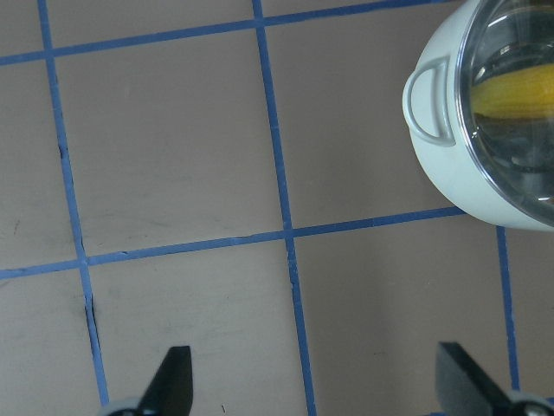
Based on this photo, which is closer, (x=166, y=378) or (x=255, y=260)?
(x=166, y=378)

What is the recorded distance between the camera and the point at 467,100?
0.319m

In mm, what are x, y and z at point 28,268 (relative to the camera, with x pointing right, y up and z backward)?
(-293, -71, -462)

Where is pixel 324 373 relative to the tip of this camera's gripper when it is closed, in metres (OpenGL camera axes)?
(0.039, -0.135, -0.305)

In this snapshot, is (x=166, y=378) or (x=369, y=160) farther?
(x=369, y=160)

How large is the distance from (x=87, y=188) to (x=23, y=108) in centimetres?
11.5

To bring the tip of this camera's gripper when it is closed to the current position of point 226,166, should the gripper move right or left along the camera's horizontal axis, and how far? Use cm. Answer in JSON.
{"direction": "left", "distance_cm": 7.4}

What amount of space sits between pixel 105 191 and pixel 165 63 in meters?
0.160

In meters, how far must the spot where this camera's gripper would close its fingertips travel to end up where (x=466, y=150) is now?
0.237

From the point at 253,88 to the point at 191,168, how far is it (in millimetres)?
113

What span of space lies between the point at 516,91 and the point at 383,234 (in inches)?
7.58

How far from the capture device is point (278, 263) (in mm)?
459

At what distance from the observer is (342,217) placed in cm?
45.6

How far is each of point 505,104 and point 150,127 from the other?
366mm

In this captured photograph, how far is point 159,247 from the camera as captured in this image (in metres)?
0.460

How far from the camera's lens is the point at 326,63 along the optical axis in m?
0.448

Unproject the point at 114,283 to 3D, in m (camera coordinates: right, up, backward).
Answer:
(-0.192, -0.088, -0.462)

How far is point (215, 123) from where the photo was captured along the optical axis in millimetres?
452

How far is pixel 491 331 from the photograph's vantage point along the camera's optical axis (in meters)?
0.461

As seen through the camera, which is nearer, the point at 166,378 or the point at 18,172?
the point at 166,378

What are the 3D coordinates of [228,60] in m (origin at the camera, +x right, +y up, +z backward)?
(-0.059, 0.164, -0.448)

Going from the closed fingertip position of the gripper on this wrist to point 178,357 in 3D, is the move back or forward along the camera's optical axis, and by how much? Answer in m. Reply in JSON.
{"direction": "back", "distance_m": 0.026}

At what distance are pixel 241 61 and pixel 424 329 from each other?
369mm

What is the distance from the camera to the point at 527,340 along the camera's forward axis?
46.2cm

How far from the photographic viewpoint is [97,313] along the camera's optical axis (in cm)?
46.4
